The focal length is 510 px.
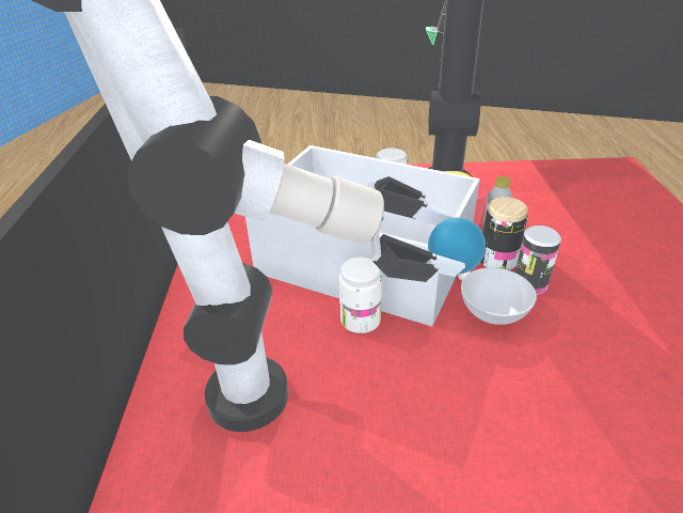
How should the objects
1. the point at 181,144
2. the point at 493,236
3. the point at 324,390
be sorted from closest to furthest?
the point at 181,144
the point at 324,390
the point at 493,236

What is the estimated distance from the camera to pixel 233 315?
63.4 centimetres

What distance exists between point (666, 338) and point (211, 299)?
77.5 centimetres

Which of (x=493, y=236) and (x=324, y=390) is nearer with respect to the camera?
(x=324, y=390)

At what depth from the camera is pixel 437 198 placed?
106.3 cm

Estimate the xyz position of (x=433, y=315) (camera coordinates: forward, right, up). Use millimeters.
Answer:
(907, 164, -105)

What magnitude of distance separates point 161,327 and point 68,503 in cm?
34.9

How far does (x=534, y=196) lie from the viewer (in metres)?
1.276

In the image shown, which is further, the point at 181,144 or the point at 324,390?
the point at 324,390

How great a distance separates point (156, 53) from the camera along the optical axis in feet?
1.436

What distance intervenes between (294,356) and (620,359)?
0.550m

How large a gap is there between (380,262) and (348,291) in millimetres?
331

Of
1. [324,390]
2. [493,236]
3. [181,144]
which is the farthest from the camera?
[493,236]

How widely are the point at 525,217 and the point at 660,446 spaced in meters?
0.444

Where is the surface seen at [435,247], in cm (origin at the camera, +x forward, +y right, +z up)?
(58.2, 10.8, 1.0)

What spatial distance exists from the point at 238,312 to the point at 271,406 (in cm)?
19.0

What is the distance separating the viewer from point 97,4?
1.392 feet

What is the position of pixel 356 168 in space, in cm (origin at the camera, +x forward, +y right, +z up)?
(111.0, 3.4, 19.0)

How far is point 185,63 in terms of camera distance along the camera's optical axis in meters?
0.457

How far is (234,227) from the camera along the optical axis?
1196mm

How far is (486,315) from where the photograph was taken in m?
0.880

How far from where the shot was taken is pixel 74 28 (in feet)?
1.516
